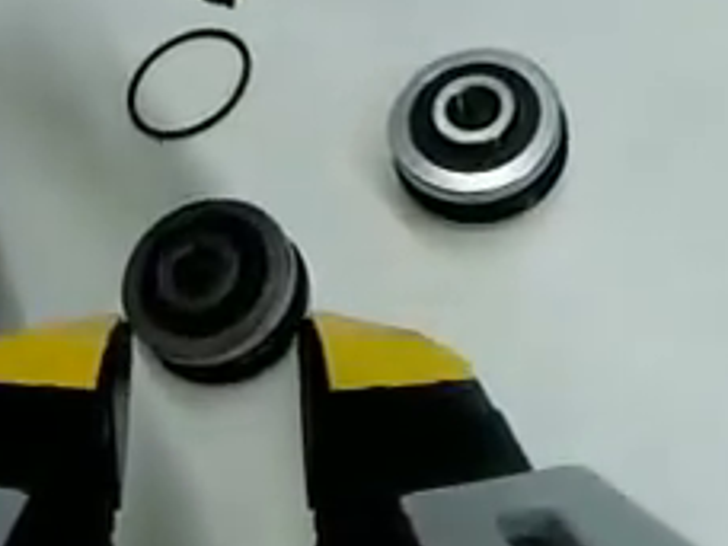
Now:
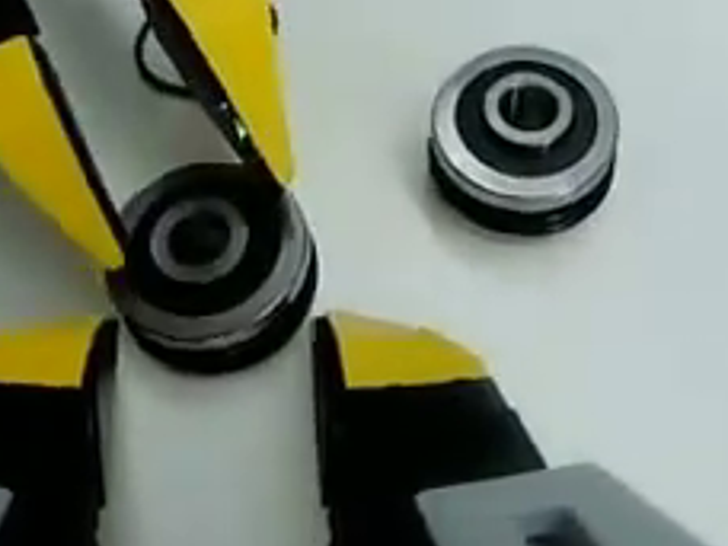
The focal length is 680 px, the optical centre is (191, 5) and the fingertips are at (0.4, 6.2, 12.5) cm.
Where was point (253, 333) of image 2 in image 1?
[251, 348]
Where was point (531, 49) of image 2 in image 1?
[473, 52]
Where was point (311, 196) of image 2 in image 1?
[294, 213]
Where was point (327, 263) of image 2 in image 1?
[312, 275]
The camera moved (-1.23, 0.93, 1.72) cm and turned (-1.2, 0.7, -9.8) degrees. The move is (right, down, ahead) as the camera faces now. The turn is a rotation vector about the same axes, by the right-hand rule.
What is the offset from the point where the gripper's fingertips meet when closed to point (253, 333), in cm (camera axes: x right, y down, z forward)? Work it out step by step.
In image 1: (251, 348)
Lens distortion: large, but it has little effect on this depth
Corrected for the turn = (251, 348) rotated by (1.2, -0.7, 9.8) degrees = (185, 335)
Shift in x = 185 − 253 = -68 px
Pixels from centre = 185 − 191 = -6 px
Depth = (focal length × move right − pixels from centre × move ahead) ÷ shift = (680 × (-1.23) − (-6) × 1.72) ÷ (-68) = (-836.4 − (-10.32)) ÷ (-68) = -826.08 ÷ (-68) = 12.1 cm
Right of the camera ≈ 1.2 cm
Down from the camera ≈ 6.4 cm
Offset = (right, down, depth) − fingertips = (1.2, 6.4, 12.1) − (0.4, 6.2, 12.5) = (0.8, 0.2, -0.4) cm
Would the fingertips close on that exact spot? yes
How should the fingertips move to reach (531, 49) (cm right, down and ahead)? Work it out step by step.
In image 1: (473, 52)
Lens distortion: too large to triangulate
Depth by eye ≈ 14.1 cm
Right of the camera ≈ 7.7 cm
Down from the camera ≈ 1.0 cm
Offset = (right, down, depth) − fingertips = (7.7, 1.0, 14.1) − (0.4, 6.2, 12.5) = (7.3, -5.2, 1.6) cm
Would the fingertips close on that exact spot? no
